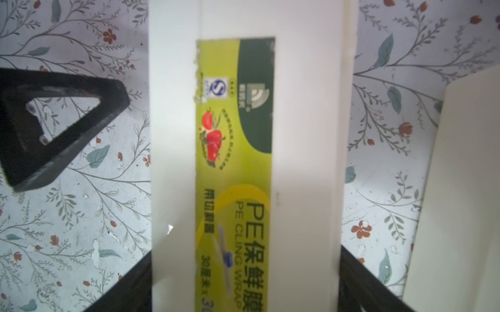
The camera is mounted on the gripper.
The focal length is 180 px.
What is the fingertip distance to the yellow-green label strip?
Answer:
Close to 2.1 inches.
